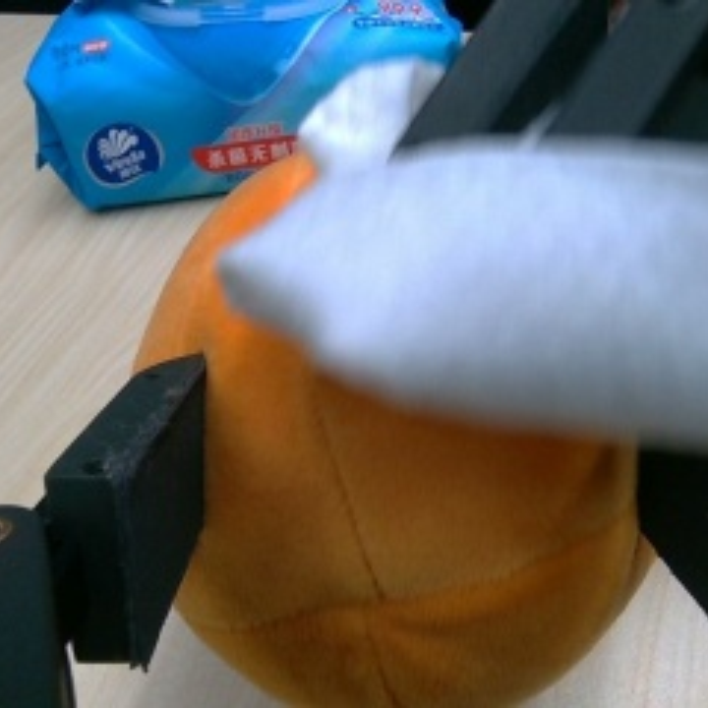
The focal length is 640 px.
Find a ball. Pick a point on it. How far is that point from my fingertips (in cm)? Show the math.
Where the fingertips would meet: pixel (418, 391), depth: about 11.2 cm
Ball: pixel (384, 561), depth: about 7.8 cm
Ahead = object depth - fingertip depth = 7.8 - 11.2 = -3.4 cm
Right of the fingertips: about -0.7 cm
Down from the fingertips: about 1.9 cm
Total distance = sqrt(ahead^2 + right^2 + down^2) = sqrt((-3.4)^2 + (-0.7)^2 + 1.9^2) = 4.0 cm
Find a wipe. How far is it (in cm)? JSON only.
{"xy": [559, 290], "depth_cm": 4.9}
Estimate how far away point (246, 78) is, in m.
0.274
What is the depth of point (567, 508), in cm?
7.9
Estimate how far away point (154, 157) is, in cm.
29.2
